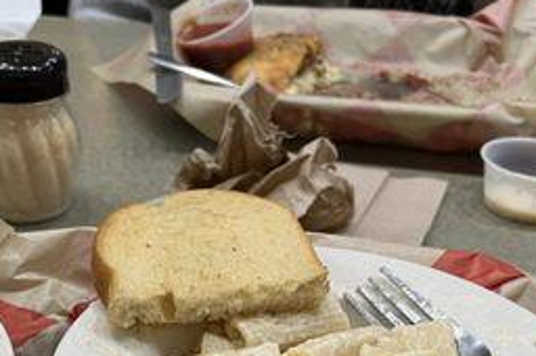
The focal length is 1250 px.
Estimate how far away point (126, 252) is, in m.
0.609
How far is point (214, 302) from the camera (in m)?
0.584
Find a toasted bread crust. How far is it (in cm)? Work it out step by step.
Location: (204, 260)
Edge pixels: (93, 262), (317, 258)
Apparent span = √((317 − 93)² + (262 − 258)²) = 224 px
Real span ≈ 10.7 cm
Depth = focal length × real span ÷ apparent span = 1250 × 10.7 ÷ 224 = 59.7 cm
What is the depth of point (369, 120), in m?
0.828
